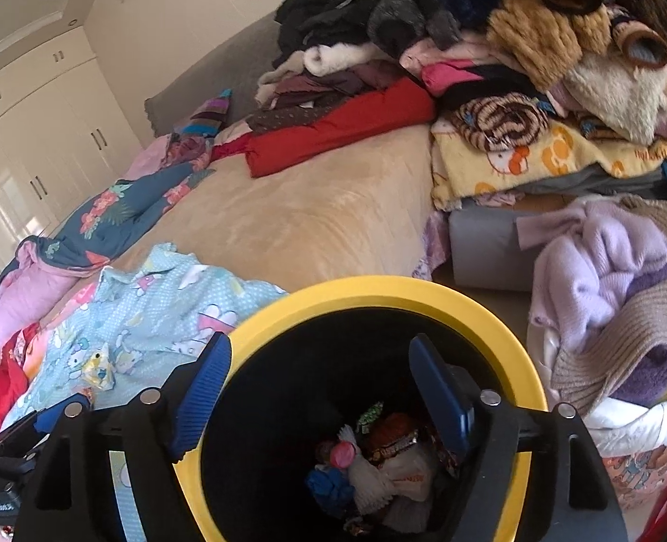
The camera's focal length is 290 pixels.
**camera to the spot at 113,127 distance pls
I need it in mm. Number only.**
2054

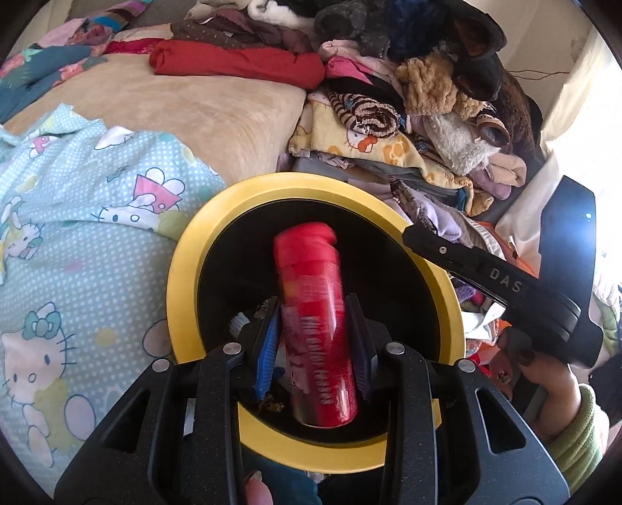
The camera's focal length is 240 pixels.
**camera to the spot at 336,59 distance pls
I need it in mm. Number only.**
558

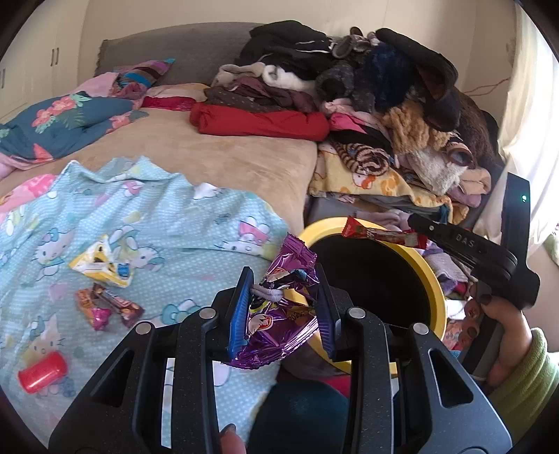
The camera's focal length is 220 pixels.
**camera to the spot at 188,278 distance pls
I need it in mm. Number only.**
240

